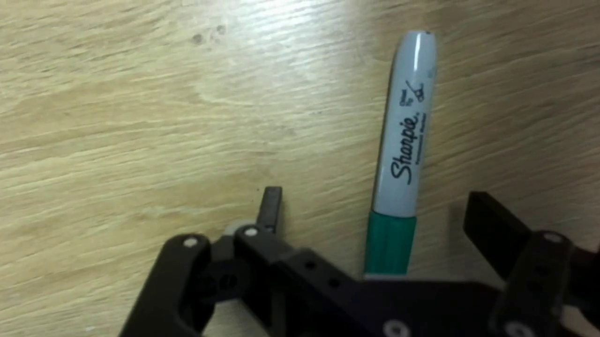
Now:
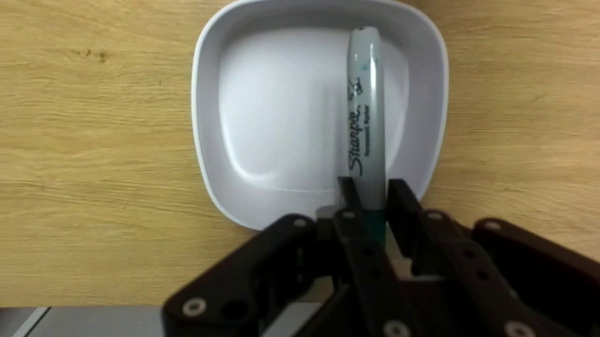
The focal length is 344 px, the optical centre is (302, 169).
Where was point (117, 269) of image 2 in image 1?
out of view
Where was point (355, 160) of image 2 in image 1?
moved
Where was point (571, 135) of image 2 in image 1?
out of view
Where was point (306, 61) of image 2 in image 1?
out of view
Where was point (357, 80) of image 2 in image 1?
moved
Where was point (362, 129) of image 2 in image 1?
moved
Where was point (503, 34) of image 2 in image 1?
out of view
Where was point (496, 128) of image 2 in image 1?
out of view
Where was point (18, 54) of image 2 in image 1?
out of view
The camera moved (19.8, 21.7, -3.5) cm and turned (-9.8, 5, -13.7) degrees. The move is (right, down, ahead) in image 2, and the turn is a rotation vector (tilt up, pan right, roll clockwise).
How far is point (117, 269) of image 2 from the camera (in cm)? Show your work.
In image 1: out of view, so can't triangulate
Depth ≈ 35.7 cm
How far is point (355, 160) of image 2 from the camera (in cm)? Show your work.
In image 1: it moved, so can't triangulate
Depth ≈ 16.7 cm
